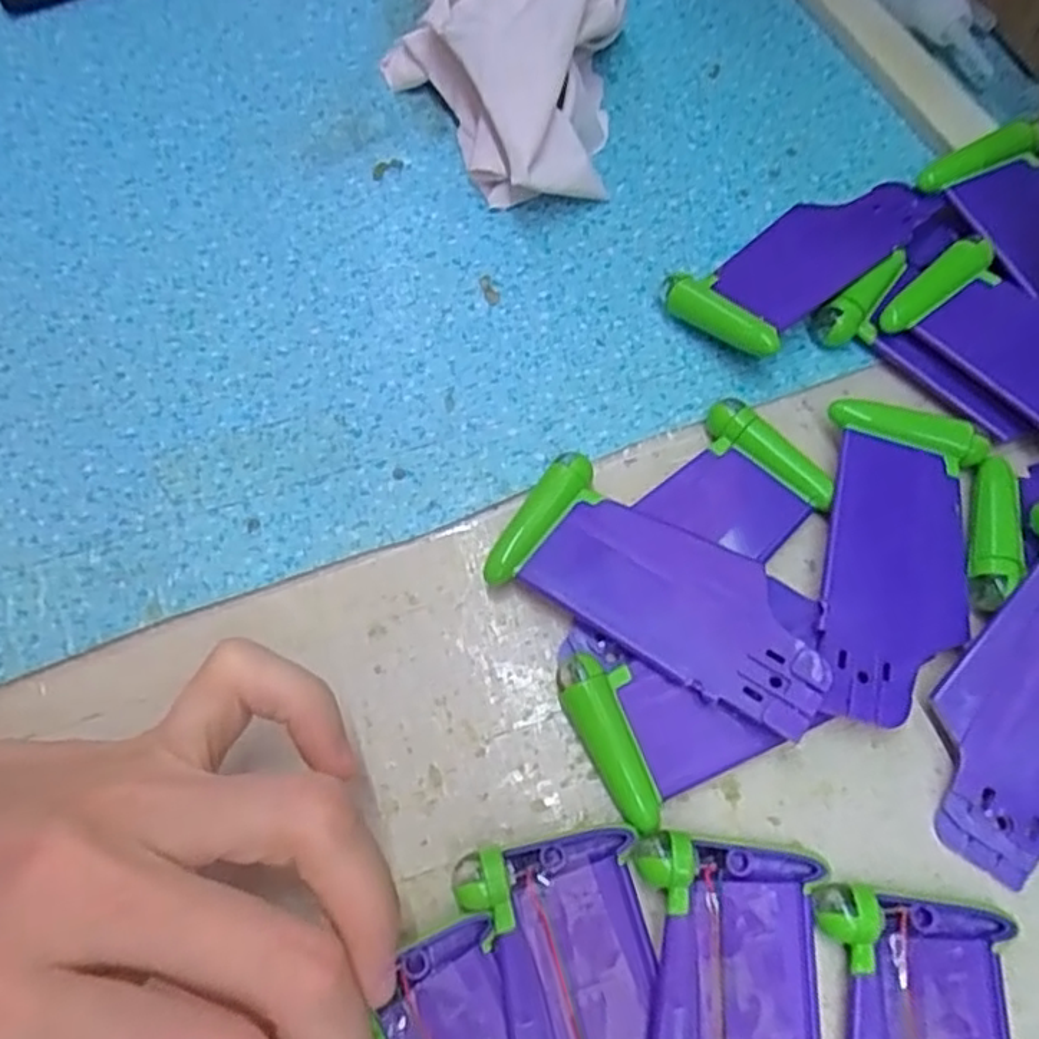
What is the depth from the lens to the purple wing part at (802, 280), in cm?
26.0
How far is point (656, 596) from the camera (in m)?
0.21
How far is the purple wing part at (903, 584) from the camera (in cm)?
21.9
